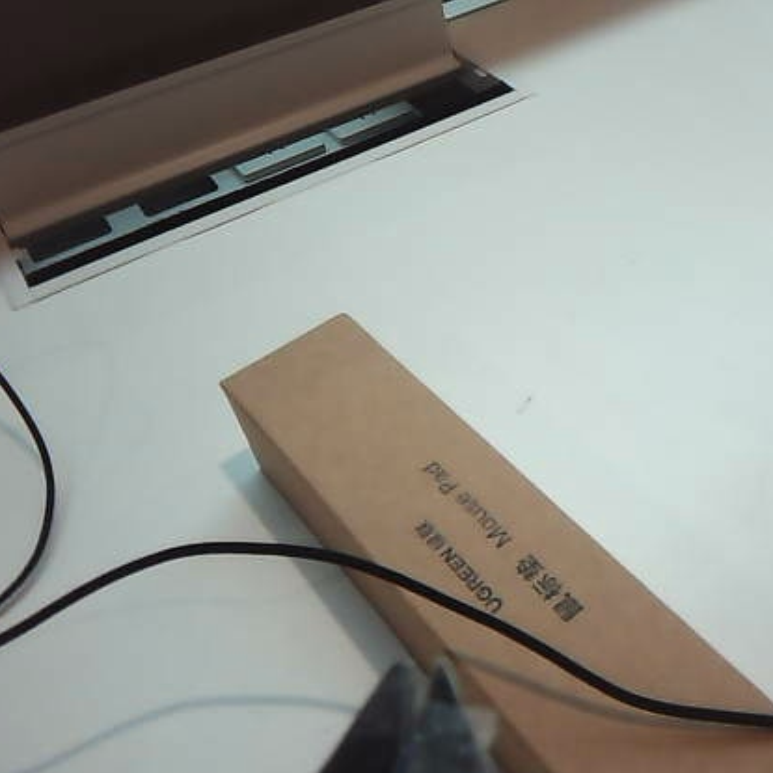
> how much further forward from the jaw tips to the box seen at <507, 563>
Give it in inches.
6.4 in
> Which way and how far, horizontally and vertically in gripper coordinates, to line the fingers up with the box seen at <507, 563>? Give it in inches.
0.4 in right; 5.1 in down
